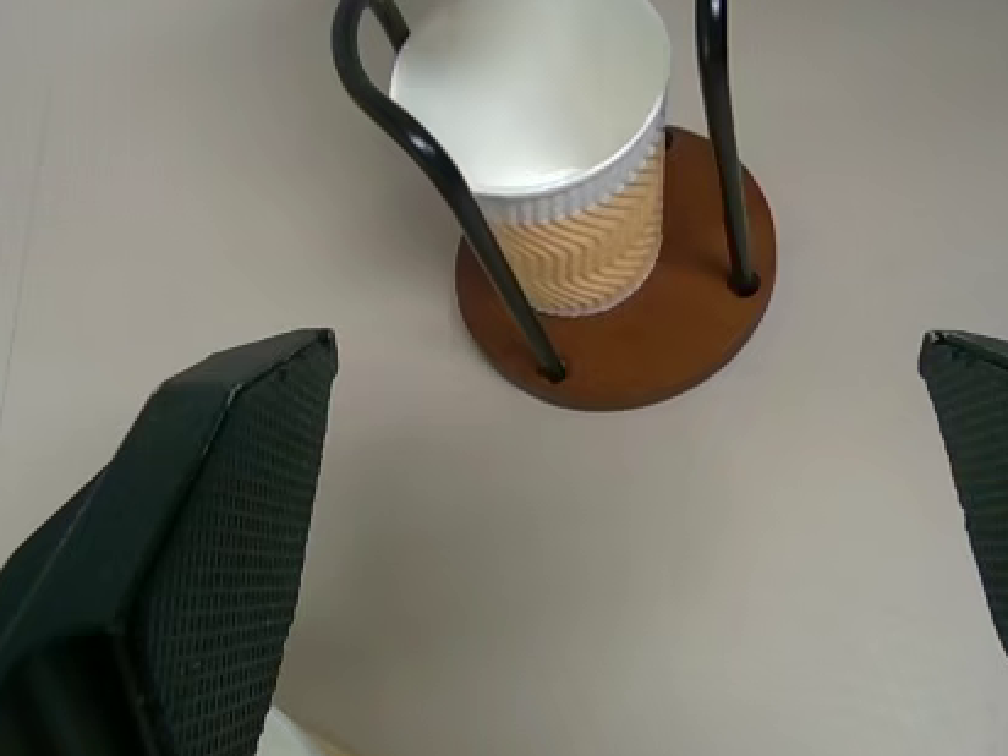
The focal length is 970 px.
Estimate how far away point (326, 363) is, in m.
0.104
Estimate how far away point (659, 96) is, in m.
0.231
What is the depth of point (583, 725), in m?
0.258
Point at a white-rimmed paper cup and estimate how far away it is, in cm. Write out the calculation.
Location: (539, 69)
Opposite edges: (474, 192), (669, 61)
Size in the image = √((669 − 474)² + (192 − 61)²) = 235 px
True size ≈ 5.7 cm
Depth = focal length × true size ÷ size in the image = 970 × 5.7 ÷ 235 = 23.5 cm
